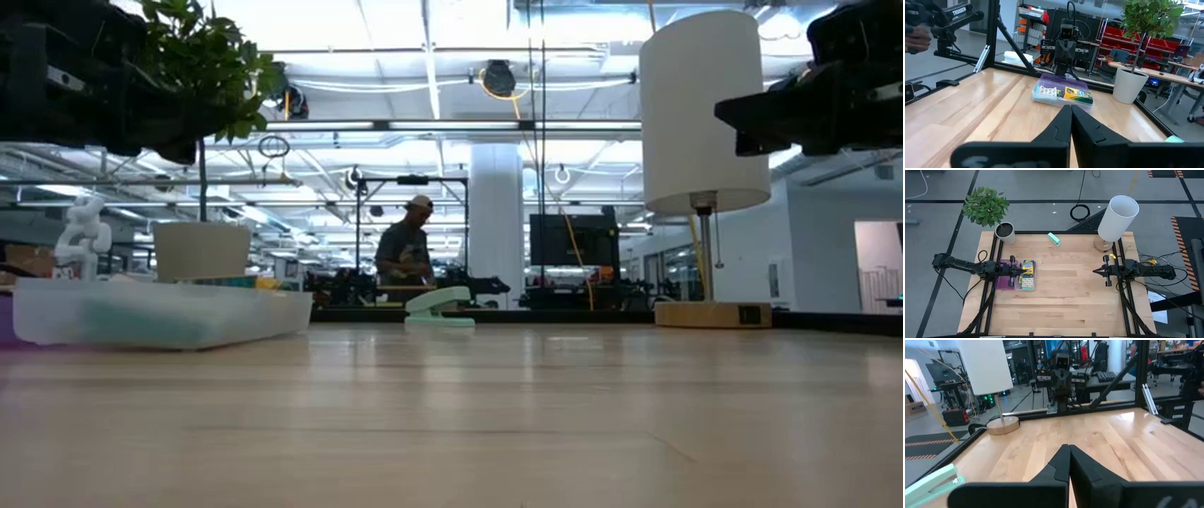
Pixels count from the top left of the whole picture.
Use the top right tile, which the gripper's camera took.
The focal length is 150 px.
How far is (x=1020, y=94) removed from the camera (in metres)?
0.542

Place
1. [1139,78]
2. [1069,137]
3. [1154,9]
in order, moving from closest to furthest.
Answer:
[1069,137]
[1154,9]
[1139,78]

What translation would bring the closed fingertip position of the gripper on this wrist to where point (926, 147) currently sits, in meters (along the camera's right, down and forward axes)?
(-0.239, 0.092, 0.157)

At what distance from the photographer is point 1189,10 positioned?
407.7 centimetres

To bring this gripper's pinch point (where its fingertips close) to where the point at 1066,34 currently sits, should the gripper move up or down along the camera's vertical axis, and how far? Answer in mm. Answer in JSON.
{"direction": "up", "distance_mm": 203}

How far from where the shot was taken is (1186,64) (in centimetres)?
342.7

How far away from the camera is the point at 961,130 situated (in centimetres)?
32.2

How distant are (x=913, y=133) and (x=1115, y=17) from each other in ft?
15.984

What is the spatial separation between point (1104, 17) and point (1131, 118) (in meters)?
4.424

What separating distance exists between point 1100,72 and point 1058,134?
3.730 meters

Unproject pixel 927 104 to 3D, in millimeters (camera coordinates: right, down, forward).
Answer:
(-322, 51, 376)

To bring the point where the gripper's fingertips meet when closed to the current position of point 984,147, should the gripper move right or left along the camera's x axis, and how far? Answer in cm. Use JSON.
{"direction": "left", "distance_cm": 2.7}

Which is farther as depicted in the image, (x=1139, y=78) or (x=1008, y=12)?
(x=1008, y=12)

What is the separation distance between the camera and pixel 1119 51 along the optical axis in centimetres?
340.7

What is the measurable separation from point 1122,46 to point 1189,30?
6.448 ft

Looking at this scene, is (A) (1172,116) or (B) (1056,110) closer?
(B) (1056,110)

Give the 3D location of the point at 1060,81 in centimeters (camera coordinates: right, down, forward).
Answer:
(2.4, -1.4, 67.7)

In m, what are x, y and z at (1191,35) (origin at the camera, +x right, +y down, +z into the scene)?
(3.736, -1.352, 4.105)

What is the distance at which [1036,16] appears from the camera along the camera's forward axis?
2647mm

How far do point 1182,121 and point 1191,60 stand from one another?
1.592 meters

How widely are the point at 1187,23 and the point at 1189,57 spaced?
55.32 inches

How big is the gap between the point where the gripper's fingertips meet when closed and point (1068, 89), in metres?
0.436

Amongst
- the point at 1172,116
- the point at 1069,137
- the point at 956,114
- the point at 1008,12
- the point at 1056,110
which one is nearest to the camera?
the point at 1069,137

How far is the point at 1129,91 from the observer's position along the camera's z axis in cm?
65.0

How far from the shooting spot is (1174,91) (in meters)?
2.682

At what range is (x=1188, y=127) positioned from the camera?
2.480 m

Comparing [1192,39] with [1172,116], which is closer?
[1172,116]
